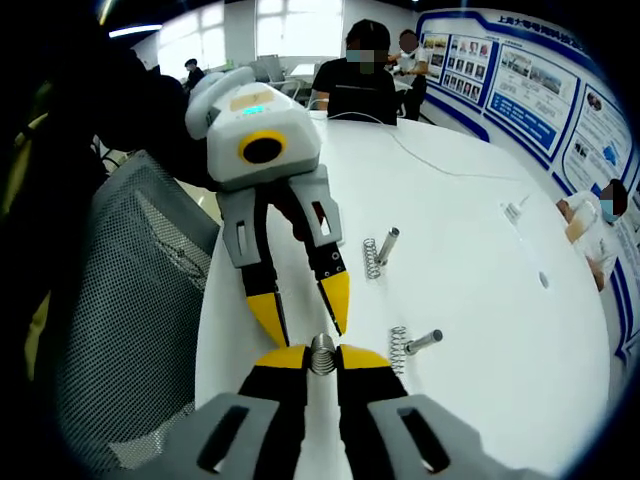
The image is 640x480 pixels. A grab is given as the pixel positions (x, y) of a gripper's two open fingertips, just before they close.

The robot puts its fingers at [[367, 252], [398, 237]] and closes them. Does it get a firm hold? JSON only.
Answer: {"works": true}

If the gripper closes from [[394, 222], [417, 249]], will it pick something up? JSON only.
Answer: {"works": false, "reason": "misses"}

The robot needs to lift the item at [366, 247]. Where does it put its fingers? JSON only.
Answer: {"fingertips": [[378, 242], [396, 255]]}

